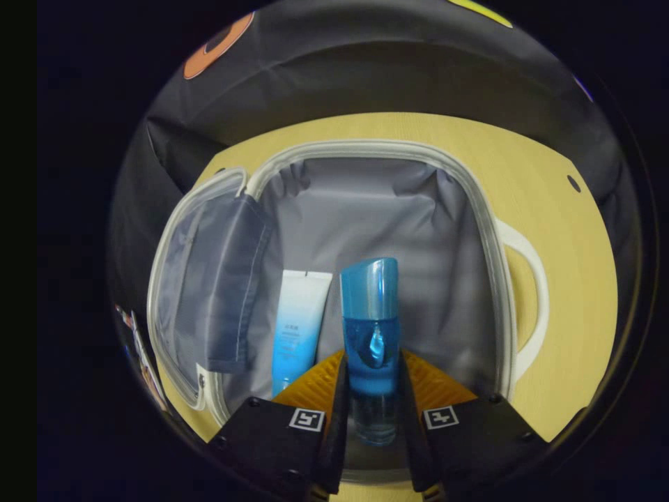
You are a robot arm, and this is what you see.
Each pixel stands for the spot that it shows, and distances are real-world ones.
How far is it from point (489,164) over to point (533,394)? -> ~38.6cm
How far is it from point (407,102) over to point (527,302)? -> ~50.8cm
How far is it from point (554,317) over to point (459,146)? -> ~34.3cm
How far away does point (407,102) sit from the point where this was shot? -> ~40.1cm
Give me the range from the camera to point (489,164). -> ~29.1cm
